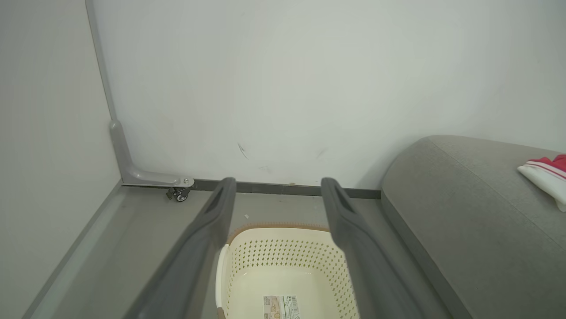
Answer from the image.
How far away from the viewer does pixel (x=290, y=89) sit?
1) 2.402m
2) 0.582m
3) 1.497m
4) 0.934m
2
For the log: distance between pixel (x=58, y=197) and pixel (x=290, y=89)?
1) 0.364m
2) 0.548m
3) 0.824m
2
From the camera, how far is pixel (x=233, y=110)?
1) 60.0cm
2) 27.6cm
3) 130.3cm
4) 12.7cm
1
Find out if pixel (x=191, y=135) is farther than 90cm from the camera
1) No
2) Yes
1
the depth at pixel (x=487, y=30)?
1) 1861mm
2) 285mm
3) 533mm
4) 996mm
3
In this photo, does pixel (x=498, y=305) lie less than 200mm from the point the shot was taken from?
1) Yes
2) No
2
